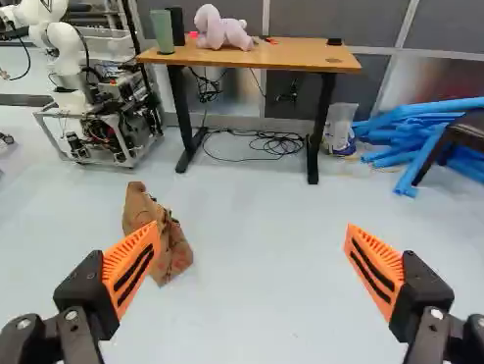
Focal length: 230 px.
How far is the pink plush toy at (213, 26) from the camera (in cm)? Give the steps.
Physical size ≈ 25.2 cm
Endpoints: (195, 26), (245, 28)
Size in pixels = √((245 - 195)² + (28 - 26)²) = 50 px
Distance from the camera = focal length · physical size / size in pixels = 230 · 25.2 / 50 = 115.9 cm
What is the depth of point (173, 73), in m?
1.289
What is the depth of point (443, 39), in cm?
136.8
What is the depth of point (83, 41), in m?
1.121
